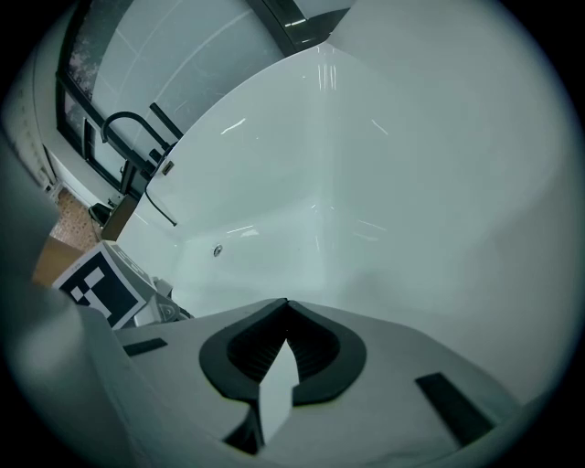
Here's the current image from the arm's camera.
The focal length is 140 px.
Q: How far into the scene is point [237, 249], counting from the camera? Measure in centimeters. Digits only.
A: 58.4
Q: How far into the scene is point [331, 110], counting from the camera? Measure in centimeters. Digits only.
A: 25.2
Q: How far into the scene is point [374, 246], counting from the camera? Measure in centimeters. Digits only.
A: 32.8
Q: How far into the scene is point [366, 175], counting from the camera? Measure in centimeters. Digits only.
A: 32.6
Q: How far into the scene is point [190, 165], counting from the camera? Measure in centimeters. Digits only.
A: 41.9
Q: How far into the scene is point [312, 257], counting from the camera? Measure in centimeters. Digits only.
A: 41.8
